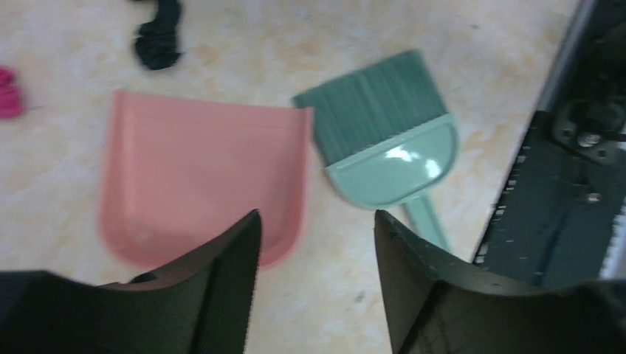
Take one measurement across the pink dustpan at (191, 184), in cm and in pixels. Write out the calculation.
Actual size ~ 14.8 cm
Edges: (104, 176), (305, 196)
Size in pixels = sqrt((305 - 104)**2 + (196 - 176)**2) = 202 px
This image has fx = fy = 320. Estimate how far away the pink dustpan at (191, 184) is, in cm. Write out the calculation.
Depth = focal length * actual size / size in pixels = 320 * 14.8 / 202 = 23.4 cm
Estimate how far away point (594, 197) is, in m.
0.291
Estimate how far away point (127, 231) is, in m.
0.233
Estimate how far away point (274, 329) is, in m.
0.247
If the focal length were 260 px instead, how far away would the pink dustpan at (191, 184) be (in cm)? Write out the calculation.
Depth = focal length * actual size / size in pixels = 260 * 14.8 / 202 = 19.0 cm
